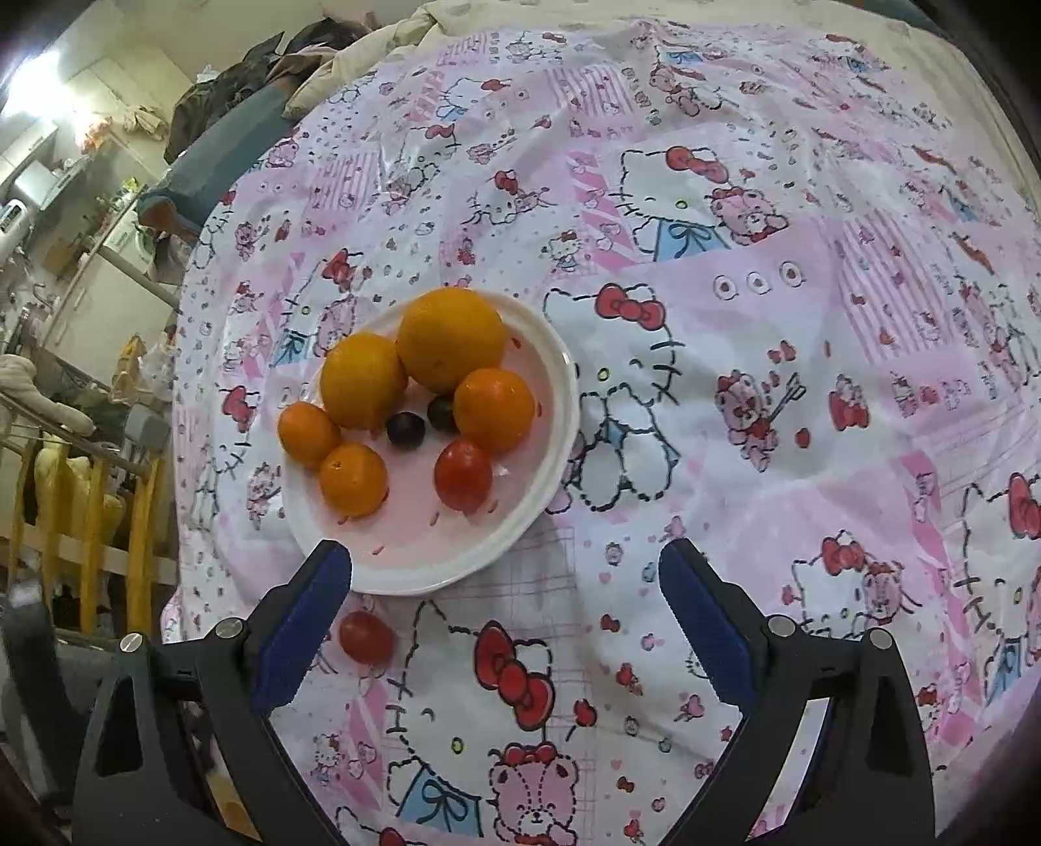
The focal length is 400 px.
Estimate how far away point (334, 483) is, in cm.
21.6
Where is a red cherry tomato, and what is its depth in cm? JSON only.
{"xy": [464, 465], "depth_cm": 19.6}
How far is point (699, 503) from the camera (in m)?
0.17
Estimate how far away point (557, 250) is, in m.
0.25
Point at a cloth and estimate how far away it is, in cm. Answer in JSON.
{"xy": [782, 269], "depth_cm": 18.0}
